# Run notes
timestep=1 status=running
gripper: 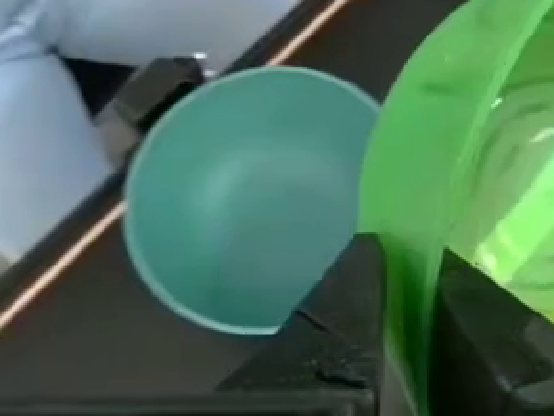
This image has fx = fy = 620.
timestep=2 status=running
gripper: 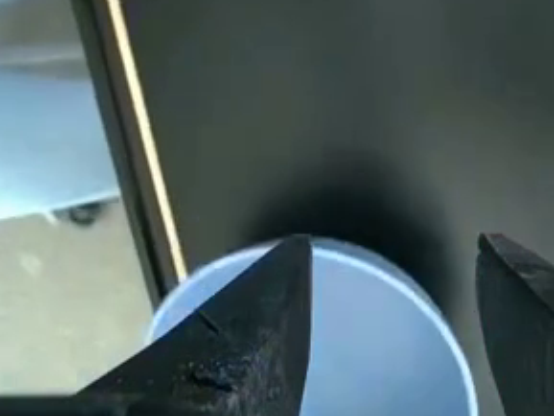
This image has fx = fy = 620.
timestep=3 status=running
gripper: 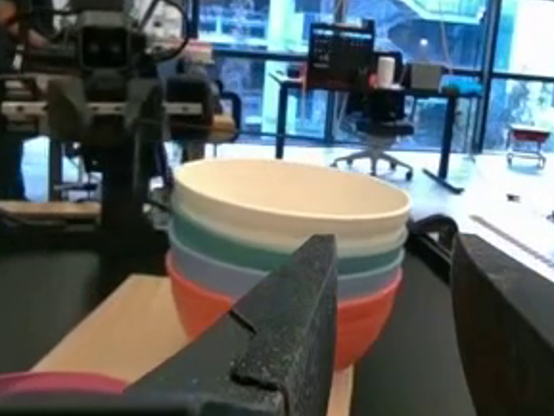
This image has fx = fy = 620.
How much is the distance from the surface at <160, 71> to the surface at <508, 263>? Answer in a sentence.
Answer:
The surface at <160, 71> and the surface at <508, 263> are 56.1 centimetres apart.
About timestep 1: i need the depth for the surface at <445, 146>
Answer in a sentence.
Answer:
In camera coordinates, the surface at <445, 146> has a depth of 9.3 centimetres.
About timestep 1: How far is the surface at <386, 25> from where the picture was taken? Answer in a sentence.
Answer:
The surface at <386, 25> appears at a camera distance of 44.3 centimetres.
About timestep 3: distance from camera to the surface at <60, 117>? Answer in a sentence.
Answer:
The surface at <60, 117> lies at roughly 56.1 centimetres from the camera.
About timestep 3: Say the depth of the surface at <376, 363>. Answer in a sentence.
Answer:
The photo places the surface at <376, 363> at a depth of 50.7 centimetres.
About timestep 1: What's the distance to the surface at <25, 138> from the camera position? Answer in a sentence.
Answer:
The surface at <25, 138> has a depth from the camera of 74.1 centimetres.
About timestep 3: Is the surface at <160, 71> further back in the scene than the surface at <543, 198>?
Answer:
No.
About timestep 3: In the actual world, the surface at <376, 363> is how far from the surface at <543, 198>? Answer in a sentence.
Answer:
As the crow flies, the surface at <376, 363> to the surface at <543, 198> is 415.2 centimetres.
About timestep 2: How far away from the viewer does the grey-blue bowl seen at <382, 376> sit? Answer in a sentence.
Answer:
The z-distance from the camera to the grey-blue bowl seen at <382, 376> is 32.5 centimetres.
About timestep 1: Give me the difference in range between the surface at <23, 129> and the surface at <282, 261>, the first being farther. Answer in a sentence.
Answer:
The depth offset of the surface at <23, 129> relative to the surface at <282, 261> is 36.7 centimetres.
